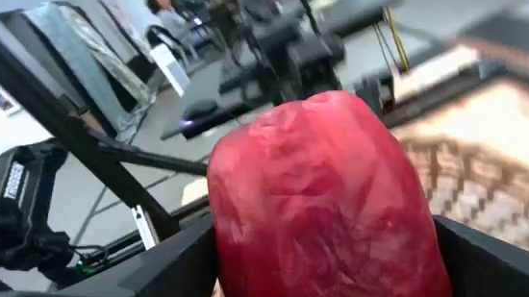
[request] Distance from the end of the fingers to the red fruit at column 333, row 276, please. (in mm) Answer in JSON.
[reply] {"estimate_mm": 32}
